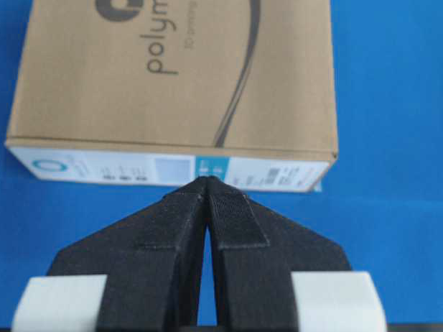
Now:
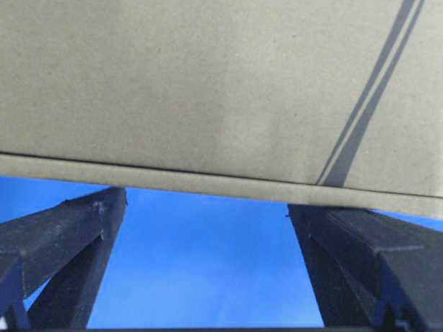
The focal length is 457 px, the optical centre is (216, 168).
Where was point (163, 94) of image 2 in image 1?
out of view
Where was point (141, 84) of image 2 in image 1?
out of view
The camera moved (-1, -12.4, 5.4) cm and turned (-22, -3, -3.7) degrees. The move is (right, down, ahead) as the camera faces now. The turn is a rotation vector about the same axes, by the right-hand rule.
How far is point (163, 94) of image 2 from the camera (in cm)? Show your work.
Match in image 1: out of view, so can't triangulate
Estimated depth ≈ 11.3 cm
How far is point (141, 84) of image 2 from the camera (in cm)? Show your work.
Match in image 1: out of view, so can't triangulate
Estimated depth ≈ 11.2 cm
